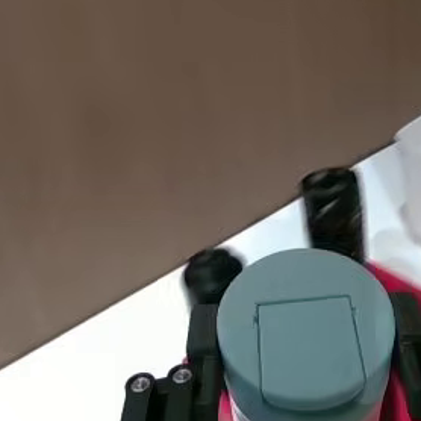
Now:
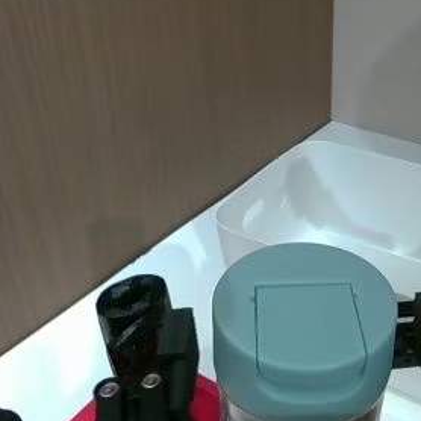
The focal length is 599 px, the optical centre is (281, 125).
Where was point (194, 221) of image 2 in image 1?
[369, 158]
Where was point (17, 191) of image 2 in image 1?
[223, 108]
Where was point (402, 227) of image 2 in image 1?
out of view
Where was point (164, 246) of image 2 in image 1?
hidden
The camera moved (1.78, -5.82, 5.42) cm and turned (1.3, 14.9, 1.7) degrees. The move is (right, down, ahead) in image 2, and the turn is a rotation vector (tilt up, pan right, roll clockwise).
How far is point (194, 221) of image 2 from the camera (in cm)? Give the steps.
Same point in image 1: (369, 158)
Lens distortion: small
With the camera's turn undone = (369, 158) rotated by (-1.3, -14.9, -1.7) degrees = (213, 171)
Parallax in y = 171 - 221 = -50 px
Pixels from centre = 171 - 125 = 46 px
Depth = (focal length * move down - pixels from centre * move ahead) / parallax = (599 * (-5.82) - 46 * 5.42) / (-50) = (-3486.18 - 249.32) / (-50) = -3735.5 / (-50) = 74.7 cm
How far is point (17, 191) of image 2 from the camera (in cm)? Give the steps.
Same point in image 1: (223, 108)
Lens distortion: small
With the camera's turn undone = (223, 108) rotated by (-1.3, -14.9, -1.7) degrees = (58, 125)
Parallax in y = 125 - 191 = -66 px
Pixels from centre = 125 - 125 = 0 px
Depth = (focal length * move down - pixels from centre * move ahead) / parallax = (599 * (-5.82) - 0 * 5.42) / (-66) = (-3486.18 - 0) / (-66) = -3486.18 / (-66) = 52.8 cm
